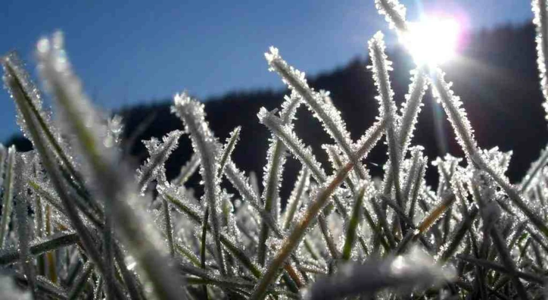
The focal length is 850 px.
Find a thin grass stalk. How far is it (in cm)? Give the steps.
Pixel: (54, 174)
Edge pixels: (8, 73), (102, 271)
Span in the image = sqrt((102 - 8)^2 + (271 - 73)^2) = 219 px
Physical span: about 4.0 cm
Distance from the camera = focal length * physical span / span in the image = 850 * 4.0 / 219 = 15.5 cm
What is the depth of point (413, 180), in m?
0.199
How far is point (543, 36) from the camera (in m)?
0.175
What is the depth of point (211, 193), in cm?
17.9
